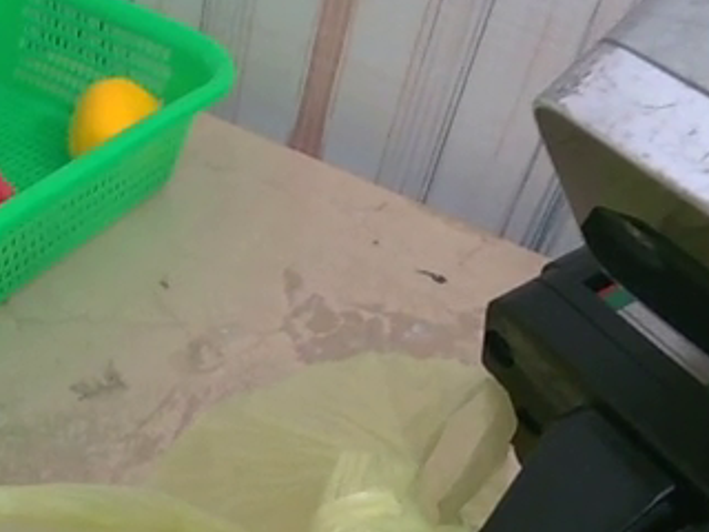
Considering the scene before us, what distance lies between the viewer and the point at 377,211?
0.683 m

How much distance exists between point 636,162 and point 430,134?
66.3cm

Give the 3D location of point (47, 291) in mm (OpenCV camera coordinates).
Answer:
(-190, 16, 521)

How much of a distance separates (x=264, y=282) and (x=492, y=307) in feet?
1.437

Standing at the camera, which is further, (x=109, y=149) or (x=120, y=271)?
(x=120, y=271)

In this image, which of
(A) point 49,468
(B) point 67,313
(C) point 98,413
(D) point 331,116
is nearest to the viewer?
(A) point 49,468

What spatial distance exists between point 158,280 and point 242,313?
0.060 m

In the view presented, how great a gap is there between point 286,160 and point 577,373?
0.592m

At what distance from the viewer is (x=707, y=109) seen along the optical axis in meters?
0.089

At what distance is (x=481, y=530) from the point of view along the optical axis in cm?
12.5

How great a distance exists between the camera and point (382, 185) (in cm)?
78.5

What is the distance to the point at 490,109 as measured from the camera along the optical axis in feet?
2.352

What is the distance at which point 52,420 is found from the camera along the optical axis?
44.4cm

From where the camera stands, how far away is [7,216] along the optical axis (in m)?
0.419

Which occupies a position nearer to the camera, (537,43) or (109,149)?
(109,149)

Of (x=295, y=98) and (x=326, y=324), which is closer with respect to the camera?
(x=326, y=324)

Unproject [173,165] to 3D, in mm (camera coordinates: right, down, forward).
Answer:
(-132, -73, 629)

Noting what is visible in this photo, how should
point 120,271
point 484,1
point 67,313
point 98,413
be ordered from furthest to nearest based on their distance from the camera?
point 484,1 → point 120,271 → point 67,313 → point 98,413

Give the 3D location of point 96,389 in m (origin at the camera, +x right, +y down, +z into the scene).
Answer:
(-0.144, 0.068, 0.469)

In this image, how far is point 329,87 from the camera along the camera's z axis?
2.495 ft

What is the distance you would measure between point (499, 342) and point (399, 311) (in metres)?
0.436

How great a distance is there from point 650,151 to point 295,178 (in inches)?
24.06

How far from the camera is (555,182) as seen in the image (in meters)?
0.726
